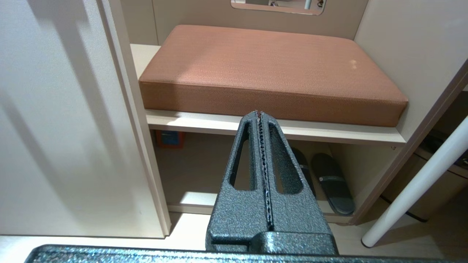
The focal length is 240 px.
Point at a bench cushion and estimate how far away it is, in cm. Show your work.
Position in the image: (223, 70)
Opposite edges: (148, 65), (393, 83)
Size in the image = √((393 − 148)² + (83 − 65)²) = 246 px
Real size ≈ 66.9 cm
Distance from the camera = focal length × real size / size in the image = 240 × 66.9 / 246 = 65.3 cm
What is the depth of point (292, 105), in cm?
60.1
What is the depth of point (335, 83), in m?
0.608
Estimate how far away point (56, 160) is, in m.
0.545
